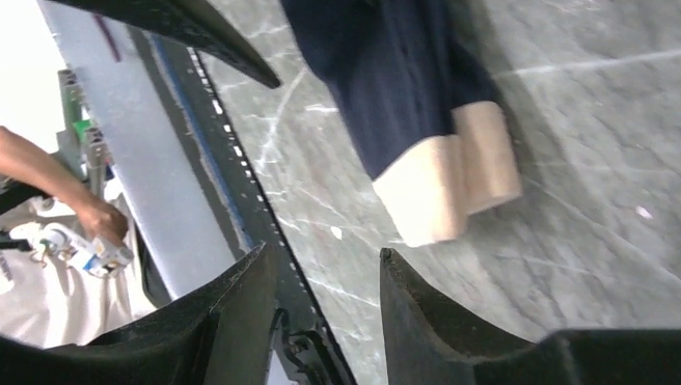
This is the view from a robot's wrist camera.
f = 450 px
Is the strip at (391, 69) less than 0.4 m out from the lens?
Yes
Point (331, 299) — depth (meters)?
Approximately 0.331 m
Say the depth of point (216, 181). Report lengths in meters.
Approximately 0.423 m
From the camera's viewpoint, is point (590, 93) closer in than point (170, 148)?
Yes
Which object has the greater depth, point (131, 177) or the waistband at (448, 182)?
Point (131, 177)
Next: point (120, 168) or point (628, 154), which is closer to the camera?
Point (628, 154)
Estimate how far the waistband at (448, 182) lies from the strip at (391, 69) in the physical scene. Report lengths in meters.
Approximately 0.050 m
